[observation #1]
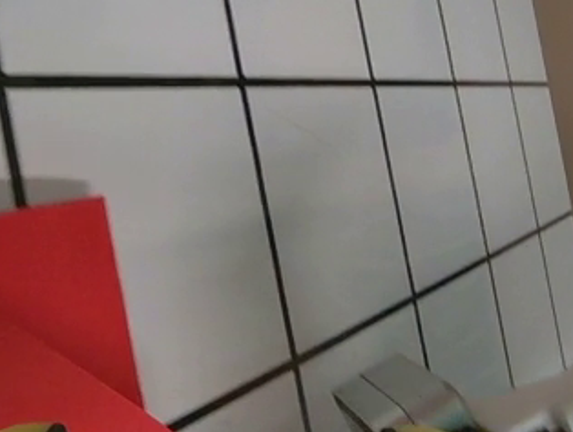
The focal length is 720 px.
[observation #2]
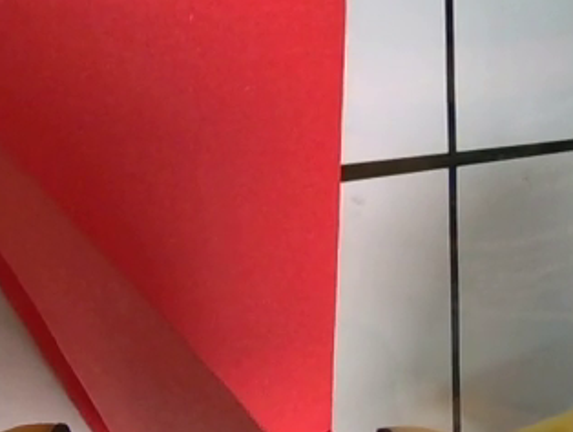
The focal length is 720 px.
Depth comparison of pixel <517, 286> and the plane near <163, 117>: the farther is pixel <517, 286>.
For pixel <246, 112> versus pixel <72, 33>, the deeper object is pixel <246, 112>.
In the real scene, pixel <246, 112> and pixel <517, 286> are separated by 0.124 m, point to point.
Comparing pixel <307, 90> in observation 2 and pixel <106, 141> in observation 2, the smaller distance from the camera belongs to pixel <106, 141> in observation 2.
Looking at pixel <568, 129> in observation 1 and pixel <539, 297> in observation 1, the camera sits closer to pixel <539, 297> in observation 1.
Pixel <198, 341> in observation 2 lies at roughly 0.134 m from the camera.
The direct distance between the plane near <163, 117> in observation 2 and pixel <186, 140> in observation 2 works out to 0.007 m.
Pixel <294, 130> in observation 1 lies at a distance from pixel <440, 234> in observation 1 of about 0.128 m.
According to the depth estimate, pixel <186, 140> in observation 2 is 0.129 m from the camera.
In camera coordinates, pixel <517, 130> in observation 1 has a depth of 0.497 m.
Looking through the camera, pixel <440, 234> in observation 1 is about 0.373 m away.
